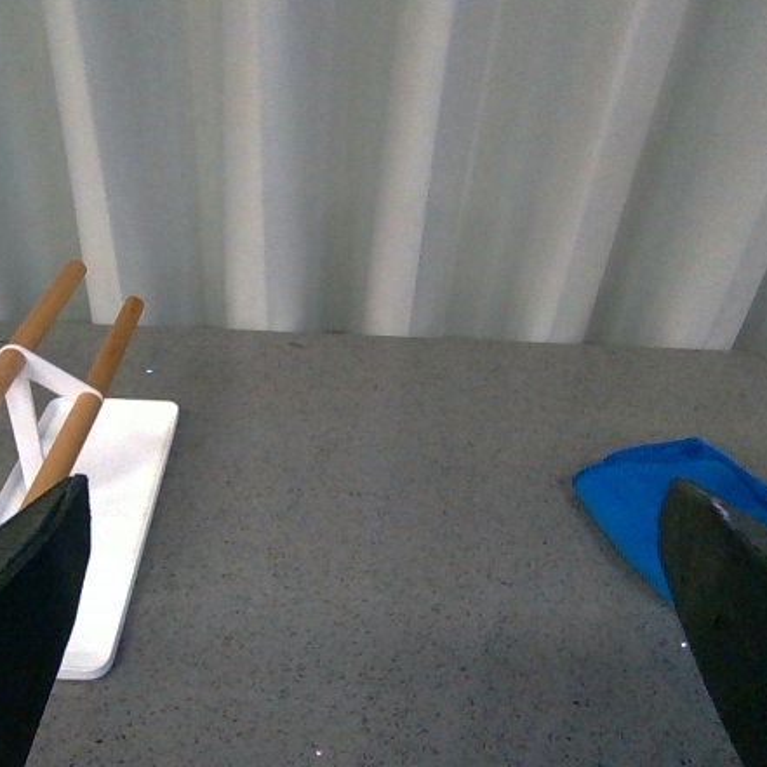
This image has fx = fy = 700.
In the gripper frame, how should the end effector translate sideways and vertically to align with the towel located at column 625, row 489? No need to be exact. 22 centimeters right, 25 centimeters down
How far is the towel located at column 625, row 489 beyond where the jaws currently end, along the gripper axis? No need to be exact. approximately 30 centimeters
